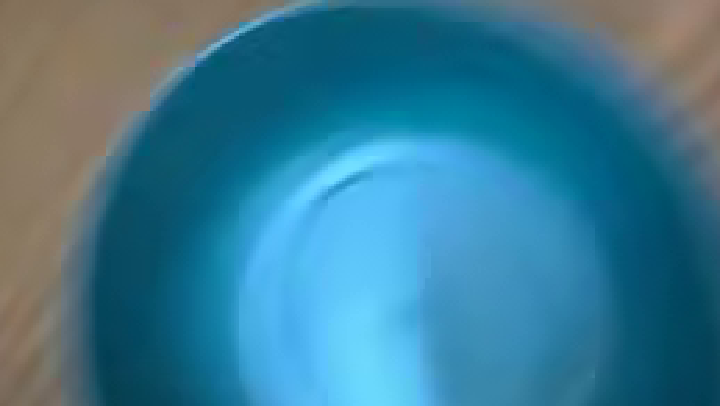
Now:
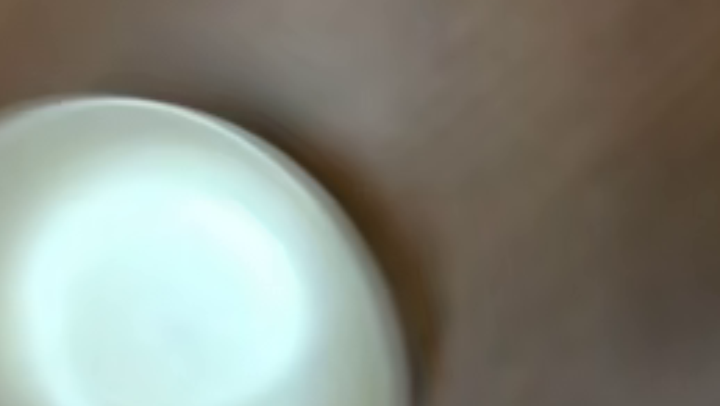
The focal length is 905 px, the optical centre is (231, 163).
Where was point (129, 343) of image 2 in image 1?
out of view
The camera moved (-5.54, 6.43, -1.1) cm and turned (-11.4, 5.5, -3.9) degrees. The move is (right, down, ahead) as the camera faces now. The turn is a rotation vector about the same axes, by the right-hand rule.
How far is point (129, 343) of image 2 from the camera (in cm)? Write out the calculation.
Same point in image 1: out of view, so can't triangulate
Depth ≈ 33.7 cm
